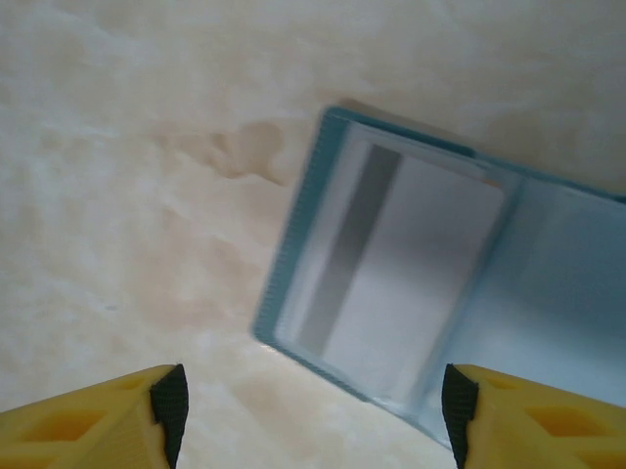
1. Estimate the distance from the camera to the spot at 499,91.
128 mm
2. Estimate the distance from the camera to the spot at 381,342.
145 mm
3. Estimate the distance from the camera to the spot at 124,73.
204 mm
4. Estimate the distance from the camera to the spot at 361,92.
149 mm
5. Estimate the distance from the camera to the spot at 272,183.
169 mm
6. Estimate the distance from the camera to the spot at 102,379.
231 mm
